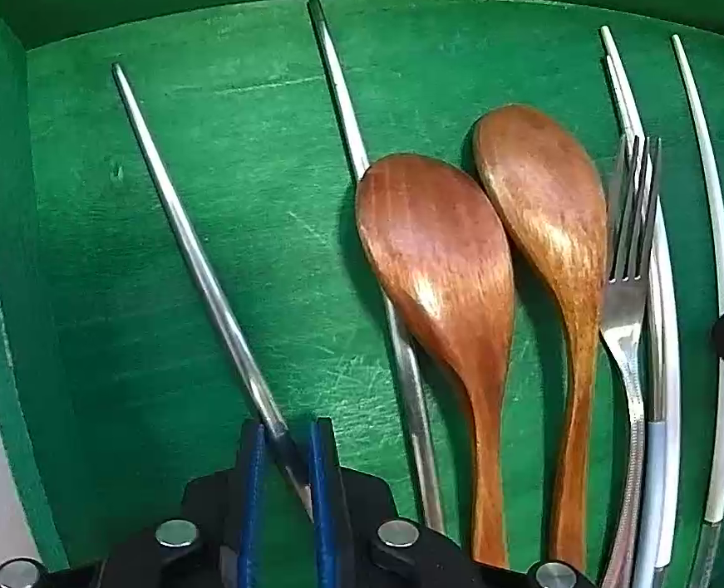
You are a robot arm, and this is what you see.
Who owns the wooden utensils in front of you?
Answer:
Can't tell from the photo.
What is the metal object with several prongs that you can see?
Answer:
It is a fork.
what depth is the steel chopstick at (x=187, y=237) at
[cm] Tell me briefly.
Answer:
12.3 centimetres or so.
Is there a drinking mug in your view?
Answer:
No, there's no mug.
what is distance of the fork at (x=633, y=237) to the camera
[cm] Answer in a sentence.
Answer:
It's roughly 15.0 centimetres from the lens.
